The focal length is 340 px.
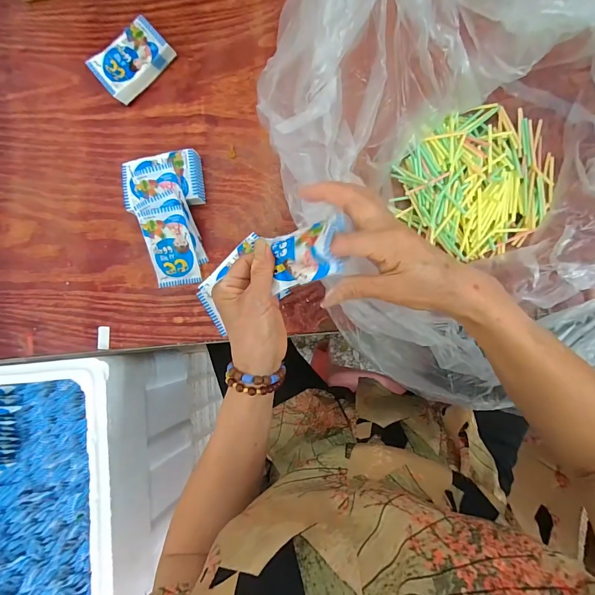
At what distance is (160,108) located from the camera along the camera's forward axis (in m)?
0.509

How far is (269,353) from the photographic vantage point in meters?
0.310

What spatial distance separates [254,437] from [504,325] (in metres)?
0.247

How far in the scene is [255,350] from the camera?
0.305 meters

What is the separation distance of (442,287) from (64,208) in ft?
1.787

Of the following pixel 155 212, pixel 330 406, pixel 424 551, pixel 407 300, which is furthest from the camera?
pixel 330 406

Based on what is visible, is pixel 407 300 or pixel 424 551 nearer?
pixel 424 551

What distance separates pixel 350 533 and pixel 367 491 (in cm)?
4.3

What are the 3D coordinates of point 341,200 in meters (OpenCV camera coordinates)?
(0.037, -0.080, 0.281)

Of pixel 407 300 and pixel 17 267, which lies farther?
pixel 17 267

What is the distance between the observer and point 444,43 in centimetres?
34.3

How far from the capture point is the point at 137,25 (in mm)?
491

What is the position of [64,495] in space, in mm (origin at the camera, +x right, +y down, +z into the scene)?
(-401, 341, 583)

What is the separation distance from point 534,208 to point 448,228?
101mm

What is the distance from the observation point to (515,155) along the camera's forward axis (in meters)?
0.404

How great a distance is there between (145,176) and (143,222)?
0.060 meters

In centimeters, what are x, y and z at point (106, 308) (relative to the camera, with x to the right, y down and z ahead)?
(-27.5, 1.6, 49.3)

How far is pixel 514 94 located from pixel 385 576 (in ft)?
1.682

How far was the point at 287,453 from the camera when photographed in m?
0.453

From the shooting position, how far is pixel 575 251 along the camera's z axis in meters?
0.326

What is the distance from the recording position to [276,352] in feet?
1.060

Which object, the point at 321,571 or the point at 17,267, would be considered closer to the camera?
the point at 321,571

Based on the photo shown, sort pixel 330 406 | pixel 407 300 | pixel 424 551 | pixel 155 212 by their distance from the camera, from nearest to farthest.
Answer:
pixel 424 551, pixel 407 300, pixel 155 212, pixel 330 406
